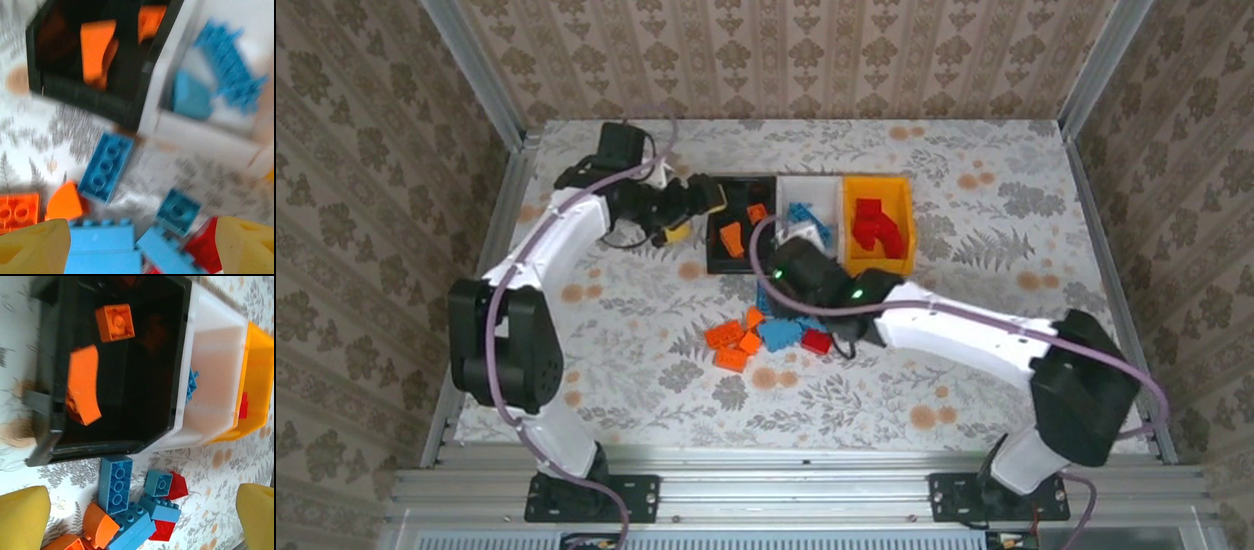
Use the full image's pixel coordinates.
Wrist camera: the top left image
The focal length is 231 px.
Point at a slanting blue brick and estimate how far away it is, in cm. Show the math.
Location: (105, 167)
Opposite edges: (92, 198), (121, 135)
Size in pixels = sqrt((121 - 92)^2 + (198 - 135)^2) = 69 px
Real size: about 6.5 cm
Distance = focal length * real size / size in pixels = 231 * 6.5 / 69 = 21.8 cm
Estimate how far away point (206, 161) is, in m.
0.238
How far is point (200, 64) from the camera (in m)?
0.271
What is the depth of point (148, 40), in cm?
28.4
